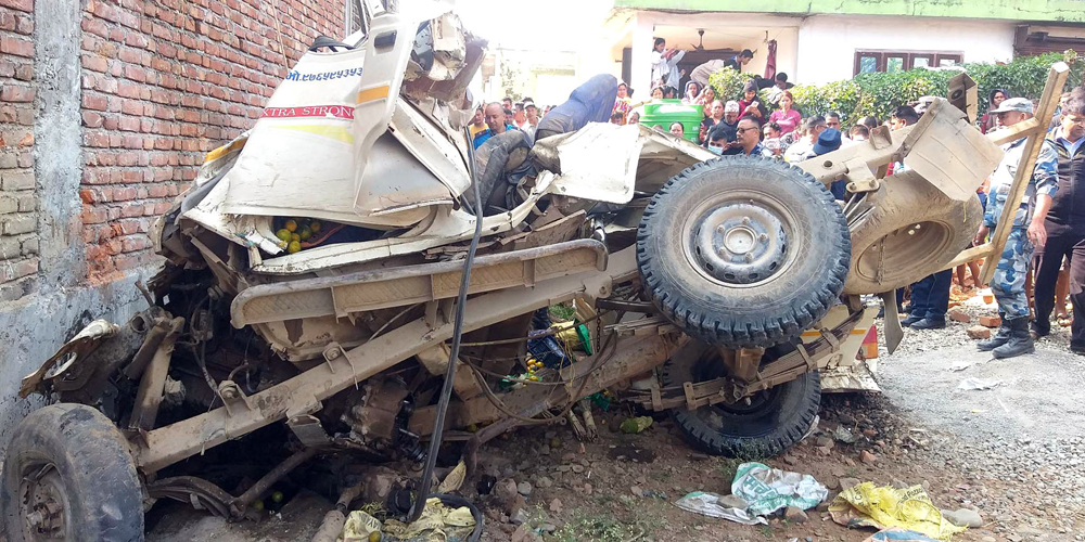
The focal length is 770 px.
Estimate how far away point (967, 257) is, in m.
4.447
